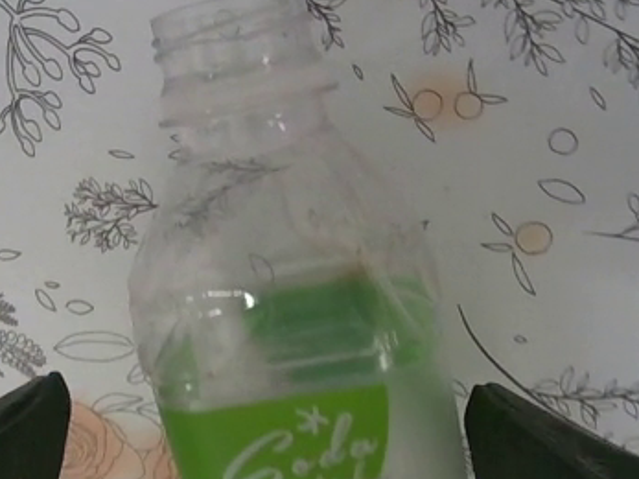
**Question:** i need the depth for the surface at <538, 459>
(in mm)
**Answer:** 108 mm

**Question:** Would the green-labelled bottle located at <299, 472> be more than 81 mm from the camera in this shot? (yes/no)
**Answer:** Yes

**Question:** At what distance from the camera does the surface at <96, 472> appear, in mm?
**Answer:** 190 mm

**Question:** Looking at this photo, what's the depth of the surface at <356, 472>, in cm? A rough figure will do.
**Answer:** 12 cm

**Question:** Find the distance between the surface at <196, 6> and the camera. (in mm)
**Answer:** 161 mm

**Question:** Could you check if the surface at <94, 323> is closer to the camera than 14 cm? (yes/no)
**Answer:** No

